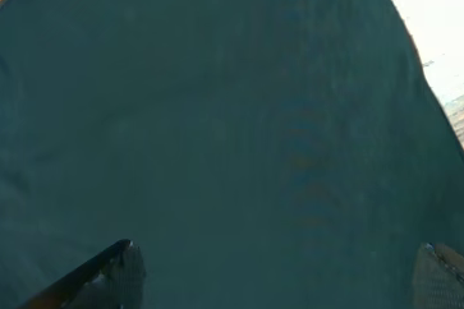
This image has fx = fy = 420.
[request] teleop check: sideways distance from claw to the fabric at (180, 105)?
[reply] 7.7 cm to the left.
[request] How far should I advance the hand so its fingertips are level with the fabric at (180, 105)?
[reply] 22.5 cm.
